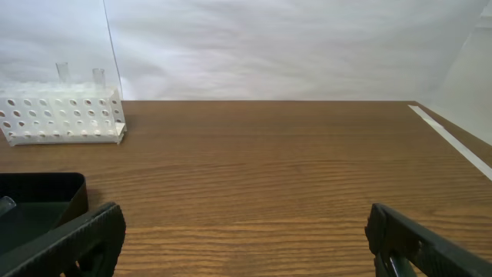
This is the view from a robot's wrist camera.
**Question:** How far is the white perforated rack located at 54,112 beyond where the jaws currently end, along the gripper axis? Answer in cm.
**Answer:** Something like 28 cm.

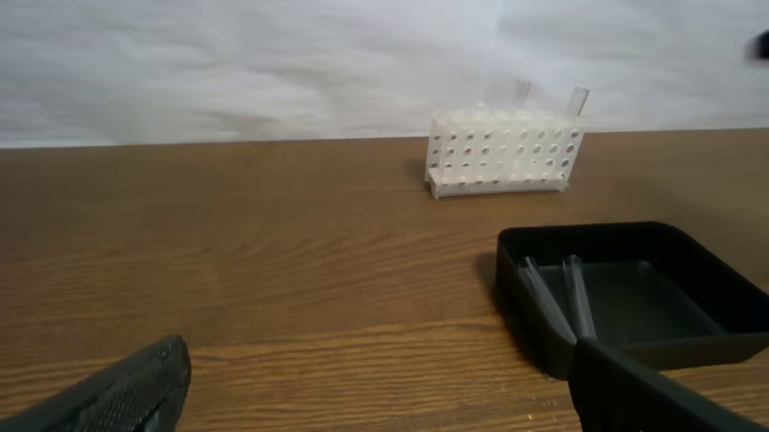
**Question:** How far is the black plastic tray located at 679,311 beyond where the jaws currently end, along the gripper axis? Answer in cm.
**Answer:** Something like 20 cm.

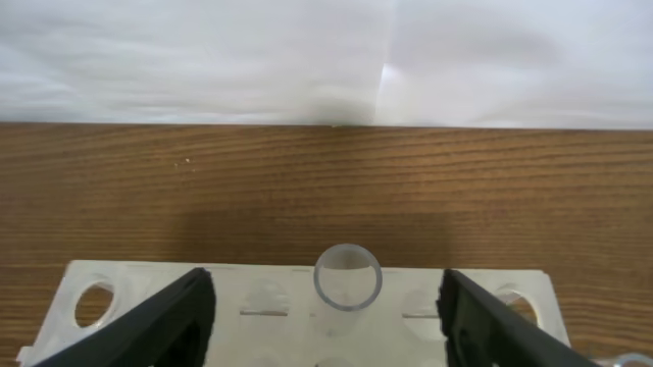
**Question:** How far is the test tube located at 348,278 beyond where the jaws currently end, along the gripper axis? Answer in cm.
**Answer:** Something like 2 cm.

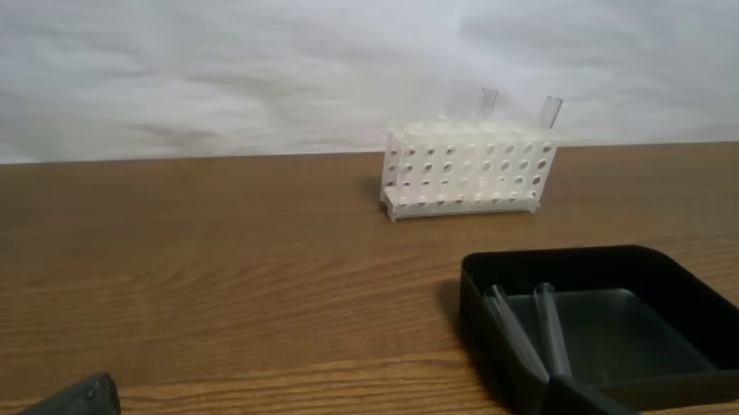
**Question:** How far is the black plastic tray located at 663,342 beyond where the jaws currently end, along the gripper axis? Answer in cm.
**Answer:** Something like 20 cm.

